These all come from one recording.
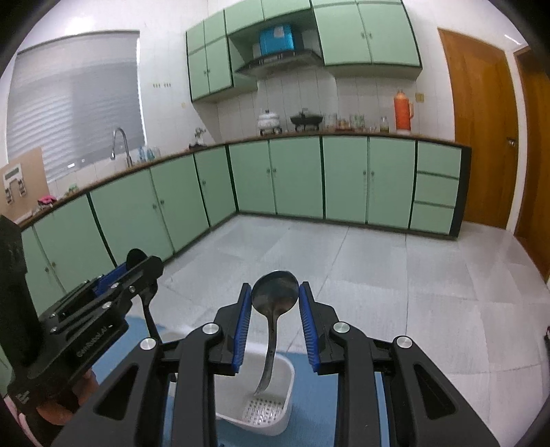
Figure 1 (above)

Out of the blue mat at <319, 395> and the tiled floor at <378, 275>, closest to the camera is the blue mat.
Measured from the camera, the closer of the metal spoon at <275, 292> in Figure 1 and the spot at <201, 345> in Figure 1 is the spot at <201, 345> in Figure 1.
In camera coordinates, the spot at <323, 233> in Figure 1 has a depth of 1671 millimeters.
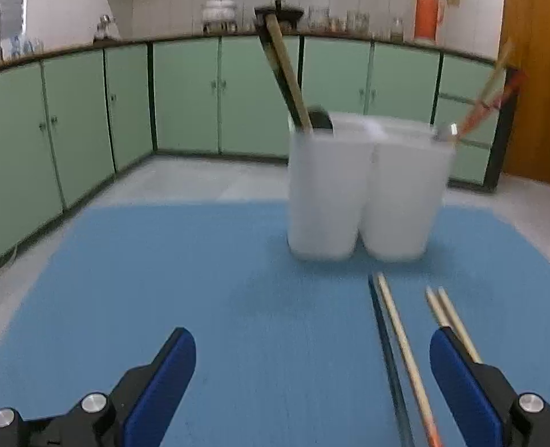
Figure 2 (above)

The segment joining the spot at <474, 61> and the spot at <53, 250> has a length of 2160 millimeters.
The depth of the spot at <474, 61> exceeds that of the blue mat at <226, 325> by 1206 millimeters.
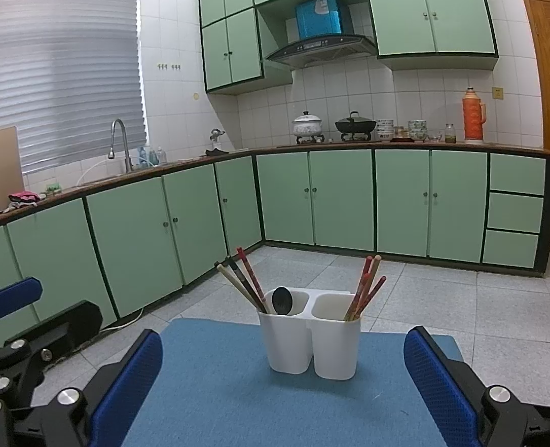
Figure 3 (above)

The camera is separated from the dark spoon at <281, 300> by 474 millimeters.
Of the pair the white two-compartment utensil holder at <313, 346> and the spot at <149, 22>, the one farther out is the spot at <149, 22>.
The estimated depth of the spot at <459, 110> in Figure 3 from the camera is 1900 millimeters.
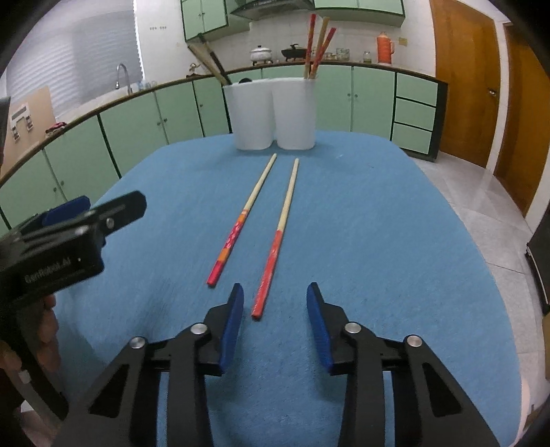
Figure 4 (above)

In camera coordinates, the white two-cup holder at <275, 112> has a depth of 301 millimeters.
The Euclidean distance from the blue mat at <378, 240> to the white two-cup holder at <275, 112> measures 257 millimeters.
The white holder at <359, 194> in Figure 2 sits 299 millimeters from the camera.
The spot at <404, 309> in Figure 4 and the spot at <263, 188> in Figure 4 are 193 millimeters apart.
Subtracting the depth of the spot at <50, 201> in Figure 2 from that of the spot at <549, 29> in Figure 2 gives 258 millimeters.
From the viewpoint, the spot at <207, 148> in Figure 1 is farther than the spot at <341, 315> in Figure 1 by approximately 778 millimeters.
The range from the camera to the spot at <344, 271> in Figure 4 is 148 millimeters.
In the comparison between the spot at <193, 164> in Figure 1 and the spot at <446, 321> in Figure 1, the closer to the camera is the spot at <446, 321> in Figure 1.
